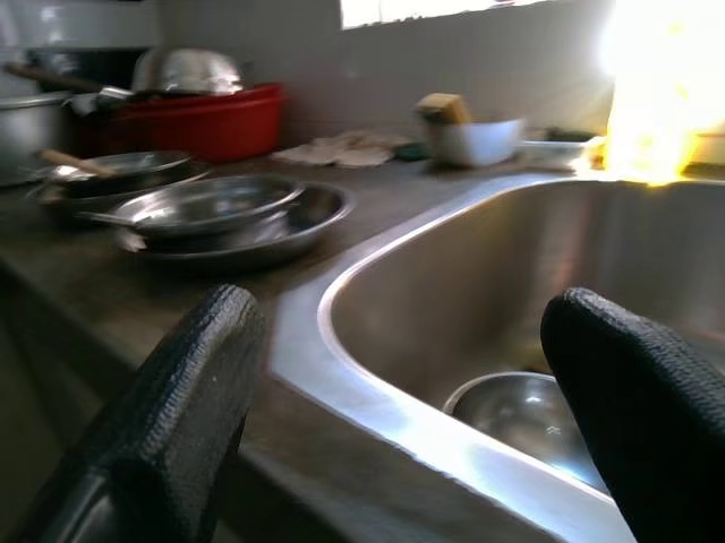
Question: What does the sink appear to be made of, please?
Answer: The sink appears to be made of stainless steel.

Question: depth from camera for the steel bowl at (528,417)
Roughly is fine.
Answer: 16 inches

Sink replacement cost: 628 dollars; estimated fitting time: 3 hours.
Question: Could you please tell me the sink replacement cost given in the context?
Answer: The sink replacement cost is 628 dollars.

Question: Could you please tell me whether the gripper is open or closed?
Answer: It is open.

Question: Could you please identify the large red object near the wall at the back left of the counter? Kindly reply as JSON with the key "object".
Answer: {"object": "plastic basin"}

